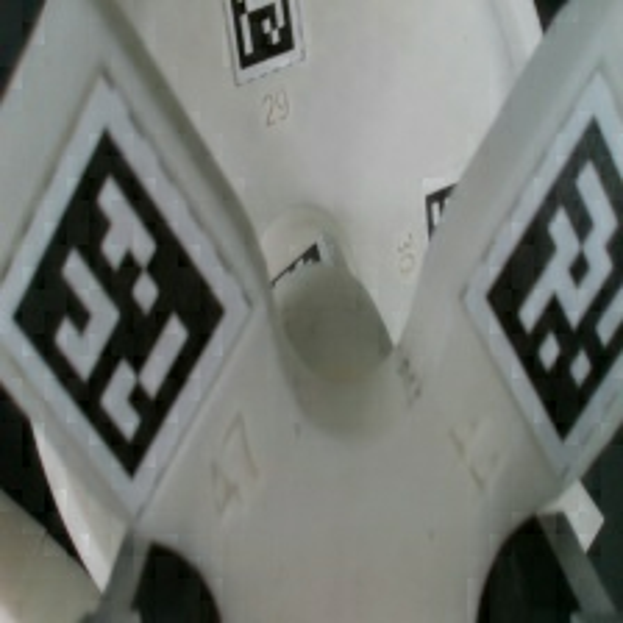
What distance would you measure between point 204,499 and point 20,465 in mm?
155

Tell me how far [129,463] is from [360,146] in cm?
12.8

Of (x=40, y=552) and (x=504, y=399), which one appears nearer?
(x=504, y=399)

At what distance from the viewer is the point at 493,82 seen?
168 millimetres

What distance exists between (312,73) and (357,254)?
43 mm

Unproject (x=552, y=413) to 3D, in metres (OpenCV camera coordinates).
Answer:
(0.032, 0.008, 0.060)

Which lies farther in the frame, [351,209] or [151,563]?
[351,209]

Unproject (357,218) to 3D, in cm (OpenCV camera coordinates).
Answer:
(1.6, -2.0, 17.2)

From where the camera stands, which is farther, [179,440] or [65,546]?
[65,546]

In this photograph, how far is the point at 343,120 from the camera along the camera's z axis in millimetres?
165

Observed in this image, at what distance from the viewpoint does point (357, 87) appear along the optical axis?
0.538 feet

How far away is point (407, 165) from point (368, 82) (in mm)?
24

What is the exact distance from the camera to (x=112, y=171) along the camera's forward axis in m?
0.048

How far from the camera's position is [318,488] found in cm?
6.1

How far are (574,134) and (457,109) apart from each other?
123mm

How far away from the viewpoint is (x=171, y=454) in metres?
0.056

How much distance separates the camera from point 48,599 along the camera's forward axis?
162mm

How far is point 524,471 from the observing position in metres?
0.062

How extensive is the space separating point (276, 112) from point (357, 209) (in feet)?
0.123

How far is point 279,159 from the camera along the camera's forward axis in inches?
6.50

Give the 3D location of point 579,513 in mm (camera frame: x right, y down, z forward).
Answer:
(106, 47, 177)
